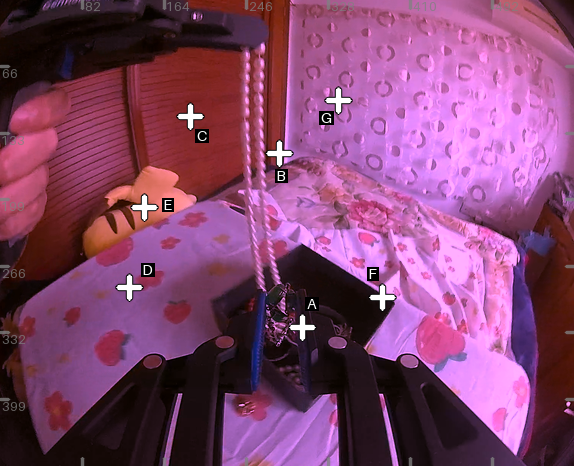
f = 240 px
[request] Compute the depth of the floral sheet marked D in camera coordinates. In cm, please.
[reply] Maybe 27.2 centimeters.
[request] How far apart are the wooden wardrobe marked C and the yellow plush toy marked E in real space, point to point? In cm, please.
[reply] About 45.4 centimeters.
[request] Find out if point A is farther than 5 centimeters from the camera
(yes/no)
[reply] yes
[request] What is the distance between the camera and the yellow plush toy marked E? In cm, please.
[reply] Roughly 61.0 centimeters.
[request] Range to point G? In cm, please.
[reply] 175.4 centimeters or so.
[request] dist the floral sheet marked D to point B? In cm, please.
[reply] I get 219.4 centimeters.
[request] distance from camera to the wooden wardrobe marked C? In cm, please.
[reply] It's 81.7 centimeters away.
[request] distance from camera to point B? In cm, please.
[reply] That's 227.9 centimeters.
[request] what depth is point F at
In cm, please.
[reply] Roughly 21.3 centimeters from the viewpoint.
